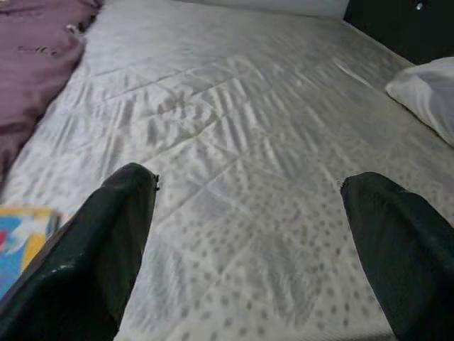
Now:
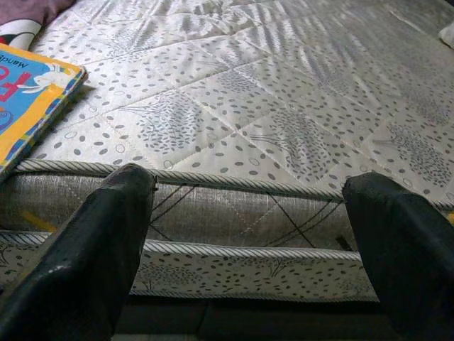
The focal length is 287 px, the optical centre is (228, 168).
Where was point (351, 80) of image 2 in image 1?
[318, 172]
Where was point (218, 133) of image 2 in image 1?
[202, 285]
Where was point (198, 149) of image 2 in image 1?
[185, 314]
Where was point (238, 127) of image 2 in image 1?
[220, 270]
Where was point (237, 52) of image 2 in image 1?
[207, 161]
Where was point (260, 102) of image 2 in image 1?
[237, 228]
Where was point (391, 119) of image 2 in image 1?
hidden
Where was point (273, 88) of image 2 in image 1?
[247, 204]
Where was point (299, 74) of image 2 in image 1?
[269, 177]
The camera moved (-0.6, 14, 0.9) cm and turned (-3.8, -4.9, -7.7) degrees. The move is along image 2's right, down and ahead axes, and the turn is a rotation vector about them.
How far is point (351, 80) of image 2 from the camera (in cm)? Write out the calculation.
Same point in image 1: (318, 172)
Lens distortion: small
Corrected for the turn = (318, 172) rotated by (3.8, 4.9, 7.7) degrees = (346, 167)
Parallax in y = 167 - 80 = 87 px
Pixels from centre = 167 - 168 = -1 px
Depth = (focal length * move down - pixels from centre * move ahead) / parallax = (287 * 14 - (-1) * 0.9) / 87 = (4018 - (-0.9)) / 87 = 4018.9 / 87 = 46.2 cm
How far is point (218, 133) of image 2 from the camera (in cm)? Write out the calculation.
Same point in image 1: (202, 285)
Lens distortion: small
Corrected for the turn = (202, 285) rotated by (3.8, 4.9, 7.7) degrees = (213, 260)
Parallax in y = 260 - 133 = 127 px
Pixels from centre = 260 - 168 = 92 px
Depth = (focal length * move down - pixels from centre * move ahead) / parallax = (287 * 14 - 92 * 0.9) / 127 = (4018 - 82.8) / 127 = 3935.2 / 127 = 31.0 cm
